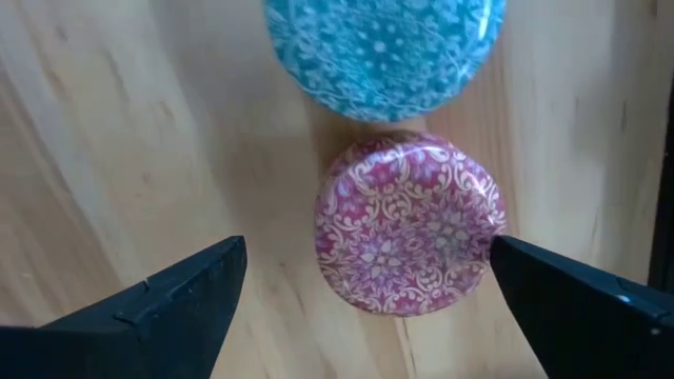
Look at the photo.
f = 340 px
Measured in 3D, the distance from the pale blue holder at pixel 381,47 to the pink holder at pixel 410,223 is 5 cm.
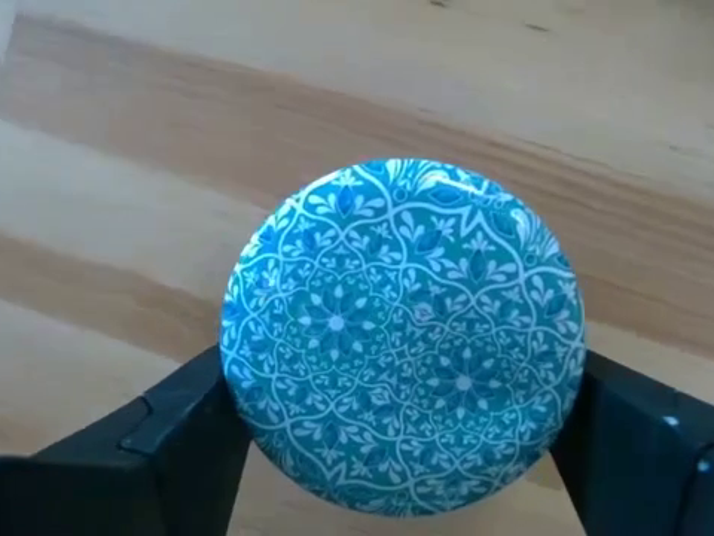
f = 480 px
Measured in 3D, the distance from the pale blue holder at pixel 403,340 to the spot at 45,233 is 10 cm.
